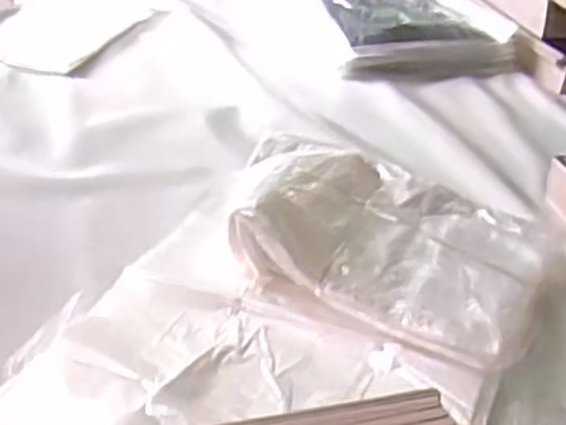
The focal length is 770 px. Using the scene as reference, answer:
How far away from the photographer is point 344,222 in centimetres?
70.5

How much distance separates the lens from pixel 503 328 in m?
0.621

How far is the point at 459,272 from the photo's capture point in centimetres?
66.9

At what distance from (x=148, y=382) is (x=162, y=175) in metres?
0.320

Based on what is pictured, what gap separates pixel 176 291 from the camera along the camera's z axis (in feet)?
2.201

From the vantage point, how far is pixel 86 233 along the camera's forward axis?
2.456 ft

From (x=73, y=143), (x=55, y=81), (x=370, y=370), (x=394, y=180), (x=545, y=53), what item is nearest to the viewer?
(x=370, y=370)

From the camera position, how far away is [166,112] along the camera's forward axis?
968 mm

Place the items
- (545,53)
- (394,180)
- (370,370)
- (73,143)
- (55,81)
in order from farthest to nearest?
(545,53), (55,81), (73,143), (394,180), (370,370)

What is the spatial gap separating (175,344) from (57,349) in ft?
0.295

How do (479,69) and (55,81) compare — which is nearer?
(55,81)

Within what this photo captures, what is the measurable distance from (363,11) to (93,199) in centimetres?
58.8

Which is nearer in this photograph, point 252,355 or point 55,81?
point 252,355

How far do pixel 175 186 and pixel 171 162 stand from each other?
4.8 cm

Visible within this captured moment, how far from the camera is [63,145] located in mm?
879

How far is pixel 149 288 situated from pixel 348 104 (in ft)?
1.636

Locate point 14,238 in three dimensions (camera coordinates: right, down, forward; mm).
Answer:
(-253, 25, 732)

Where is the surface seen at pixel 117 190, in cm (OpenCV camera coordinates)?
(-17.3, -2.3, 81.3)

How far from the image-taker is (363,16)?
1.167 m

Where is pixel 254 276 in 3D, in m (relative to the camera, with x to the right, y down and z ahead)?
(-0.025, 0.057, 0.692)

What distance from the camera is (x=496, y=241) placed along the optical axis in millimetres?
713

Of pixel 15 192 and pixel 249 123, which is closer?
pixel 15 192

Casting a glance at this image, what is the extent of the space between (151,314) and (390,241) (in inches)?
9.13
